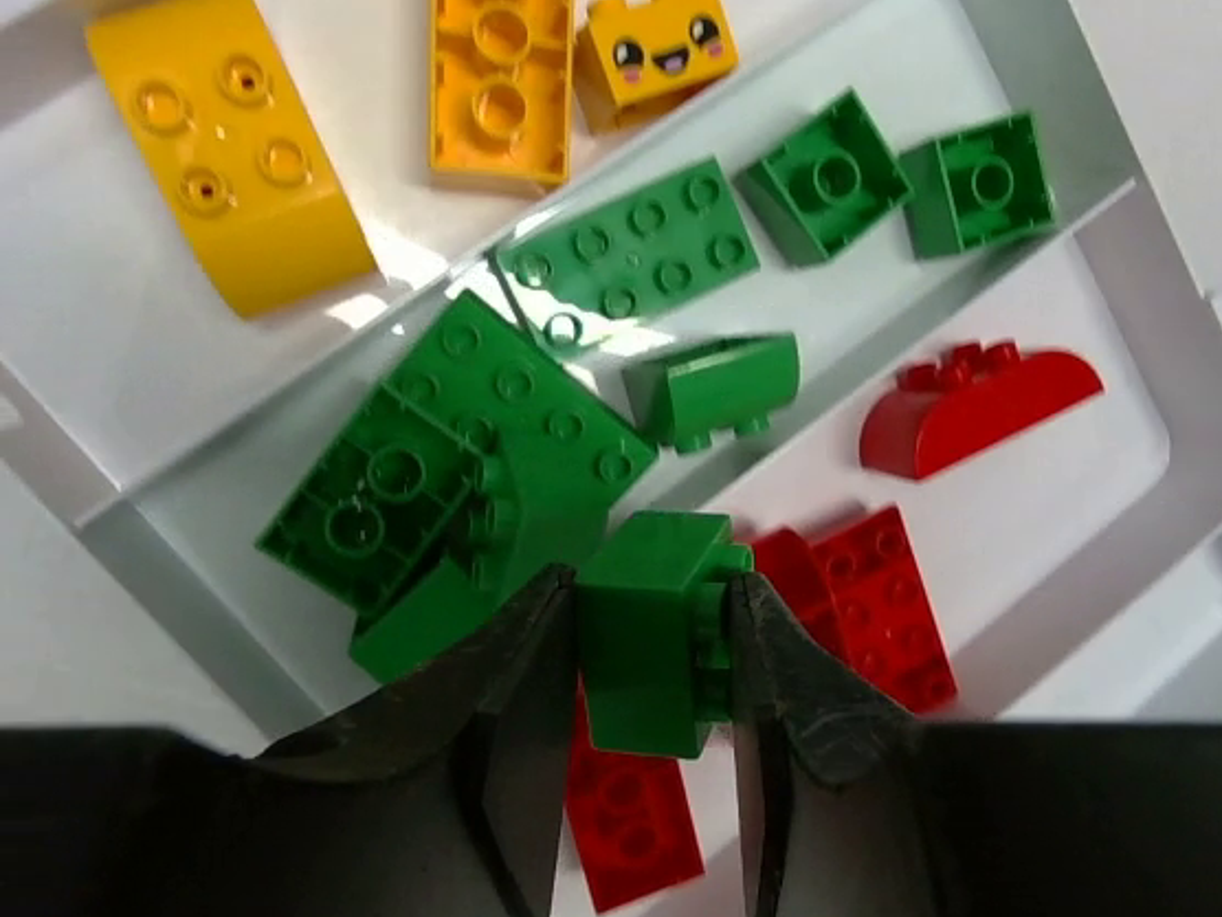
Operator: Determine whether the green lego at (827, 181) is wider than 8 cm.
[A] Yes [B] No
Robot: B
Operator: nearer the camera? the white tray at (1126, 566) or the green lego at (827, 181)
[A] the green lego [B] the white tray
Robot: A
